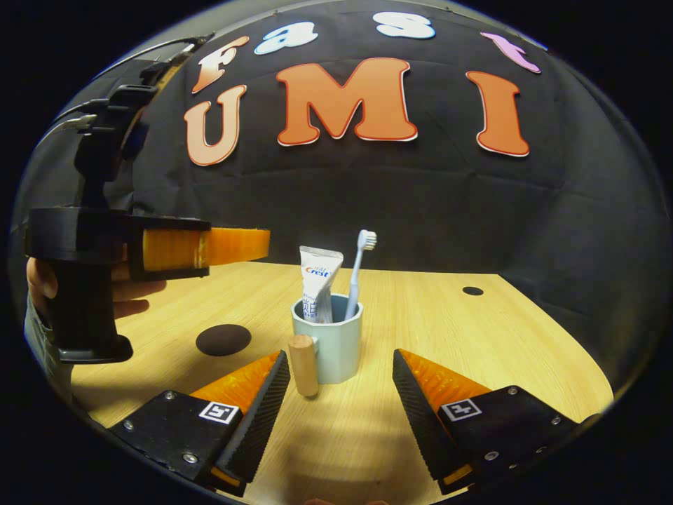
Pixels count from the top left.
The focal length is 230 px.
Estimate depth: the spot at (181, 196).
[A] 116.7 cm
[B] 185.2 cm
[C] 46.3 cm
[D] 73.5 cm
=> D
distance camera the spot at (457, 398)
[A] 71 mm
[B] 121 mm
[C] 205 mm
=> A
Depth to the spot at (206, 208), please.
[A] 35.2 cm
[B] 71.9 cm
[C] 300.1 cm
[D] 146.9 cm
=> B
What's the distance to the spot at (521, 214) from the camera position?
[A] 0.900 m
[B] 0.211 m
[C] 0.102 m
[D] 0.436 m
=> D
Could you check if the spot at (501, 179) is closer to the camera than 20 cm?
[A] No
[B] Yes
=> A
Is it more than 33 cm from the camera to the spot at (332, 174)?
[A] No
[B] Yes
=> B
